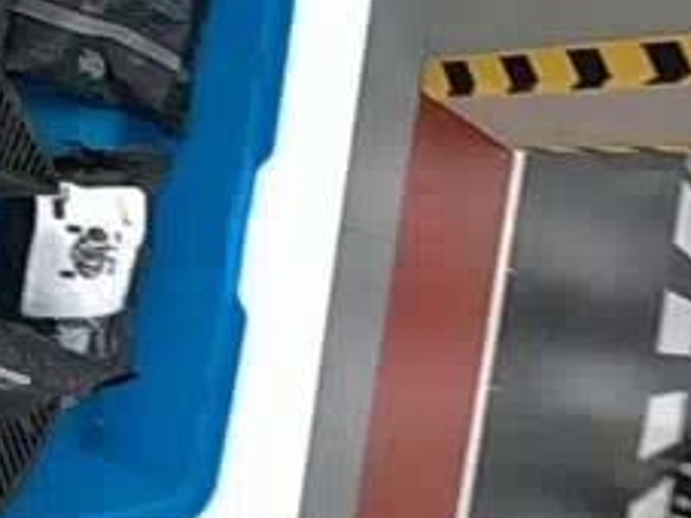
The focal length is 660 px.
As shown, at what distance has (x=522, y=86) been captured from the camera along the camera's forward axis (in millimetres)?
2003

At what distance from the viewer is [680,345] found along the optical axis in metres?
6.750

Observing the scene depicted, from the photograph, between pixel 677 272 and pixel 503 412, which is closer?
pixel 503 412

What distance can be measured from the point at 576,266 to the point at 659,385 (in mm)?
2929

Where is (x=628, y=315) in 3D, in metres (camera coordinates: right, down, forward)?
(2.016, 0.413, 4.988)

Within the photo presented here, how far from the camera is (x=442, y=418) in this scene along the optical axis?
2681 millimetres

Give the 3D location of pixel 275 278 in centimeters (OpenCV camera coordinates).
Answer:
(-5.5, 1.6, 50.9)

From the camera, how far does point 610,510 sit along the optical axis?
5.264 m

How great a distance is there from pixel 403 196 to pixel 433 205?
9.37 inches

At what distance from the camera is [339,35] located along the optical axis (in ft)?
1.757

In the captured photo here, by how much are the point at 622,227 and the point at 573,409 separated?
49.81 inches

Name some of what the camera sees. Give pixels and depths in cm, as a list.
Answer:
- white-labelled packet [86, 251]: 31.2 cm
- dark packet [105, 31]: 31.1 cm

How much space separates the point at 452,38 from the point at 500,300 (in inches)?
52.20

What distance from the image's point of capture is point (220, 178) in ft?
1.183

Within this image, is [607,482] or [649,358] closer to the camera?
[607,482]

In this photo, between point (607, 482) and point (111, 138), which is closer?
point (111, 138)

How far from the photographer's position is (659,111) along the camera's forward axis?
2034 millimetres

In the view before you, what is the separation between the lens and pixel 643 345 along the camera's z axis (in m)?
5.530
